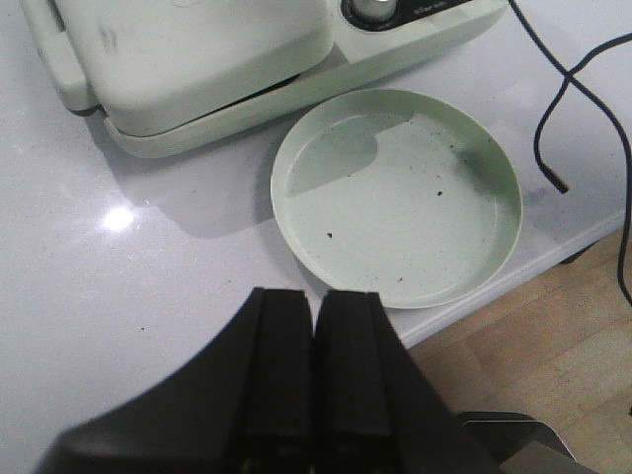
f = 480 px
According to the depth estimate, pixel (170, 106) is 30.3 centimetres from the camera.
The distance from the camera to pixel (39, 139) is 38.3 centimetres.
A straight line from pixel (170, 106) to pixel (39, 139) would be 14.9 centimetres long.
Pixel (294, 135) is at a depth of 37.4 centimetres.
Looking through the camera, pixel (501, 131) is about 40.9 centimetres away.
